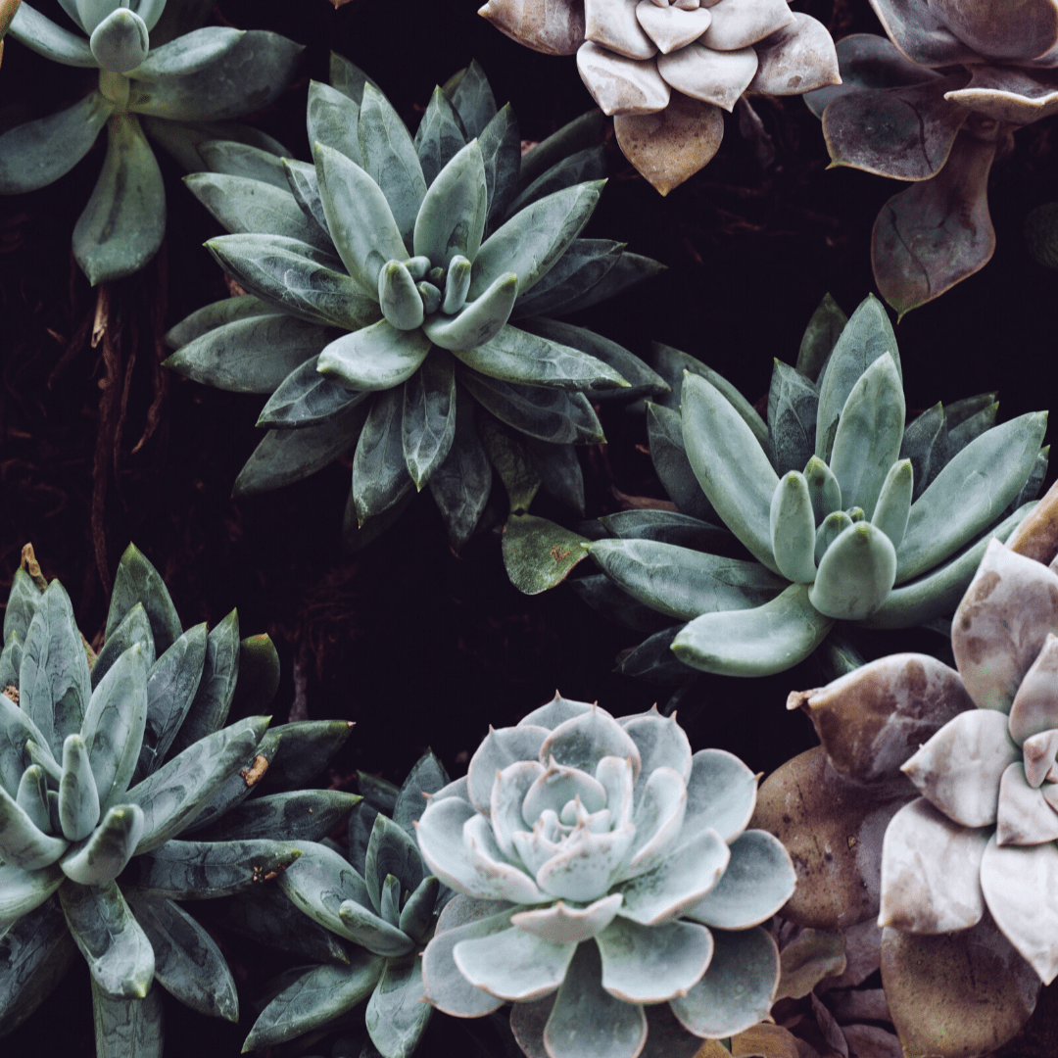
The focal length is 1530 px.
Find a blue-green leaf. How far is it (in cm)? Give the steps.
Location: (729, 465)
Endpoints: (689, 372), (776, 571)
Size in the image = √((776 - 689)² + (571 - 372)²) = 217 px
Physical size ≈ 5.4 cm
Depth = focal length × physical size / size in the image = 1530 × 5.4 / 217 = 38.1 cm
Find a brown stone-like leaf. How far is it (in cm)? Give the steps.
Location: (937, 229)
Endpoints: (889, 304), (989, 143)
Size in the image = √((989 - 889)² + (304 - 143)²) = 190 px
Physical size ≈ 5.1 cm
Depth = focal length × physical size / size in the image = 1530 × 5.1 / 190 = 41.1 cm
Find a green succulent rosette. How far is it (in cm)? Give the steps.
Location: (411, 298)
Endpoints: (167, 360), (649, 260)
Size in the image = √((649 - 167)² + (360 - 260)²) = 492 px
Physical size ≈ 12.8 cm
Depth = focal length × physical size / size in the image = 1530 × 12.8 / 492 = 39.8 cm
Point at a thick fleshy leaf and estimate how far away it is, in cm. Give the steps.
Location: (685, 578)
Endpoints: (592, 556), (776, 595)
Size in the image = √((776 - 592)² + (595 - 556)²) = 188 px
Physical size ≈ 4.6 cm
Depth = focal length × physical size / size in the image = 1530 × 4.6 / 188 = 37.4 cm
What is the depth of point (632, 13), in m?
0.389
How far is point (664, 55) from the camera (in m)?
0.390
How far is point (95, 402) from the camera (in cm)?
44.8
